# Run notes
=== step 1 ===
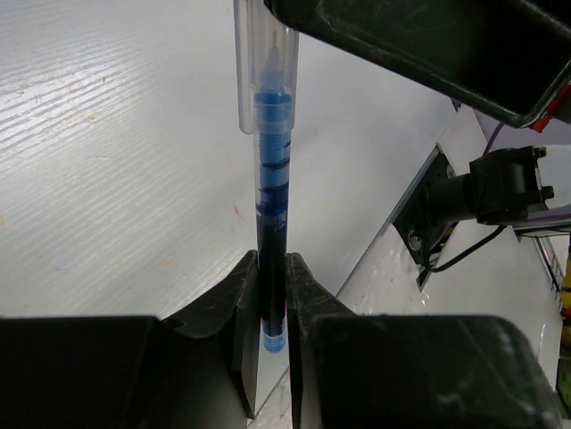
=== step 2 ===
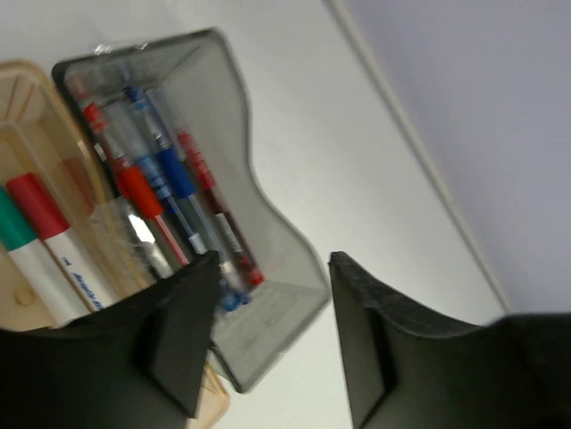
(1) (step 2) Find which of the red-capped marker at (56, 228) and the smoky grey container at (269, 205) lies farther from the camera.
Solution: The smoky grey container
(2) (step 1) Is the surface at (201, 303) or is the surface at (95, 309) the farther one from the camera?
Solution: The surface at (95, 309)
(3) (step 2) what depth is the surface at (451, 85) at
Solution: Around 0.370 meters
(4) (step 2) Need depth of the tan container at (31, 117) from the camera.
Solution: Around 0.139 meters
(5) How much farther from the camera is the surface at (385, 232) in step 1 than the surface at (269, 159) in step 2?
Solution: 0.171 meters
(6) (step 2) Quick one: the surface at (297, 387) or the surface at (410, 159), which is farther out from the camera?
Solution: The surface at (410, 159)
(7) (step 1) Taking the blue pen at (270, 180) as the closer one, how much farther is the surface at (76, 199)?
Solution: Around 0.116 meters
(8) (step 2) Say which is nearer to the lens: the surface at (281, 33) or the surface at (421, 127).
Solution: The surface at (281, 33)
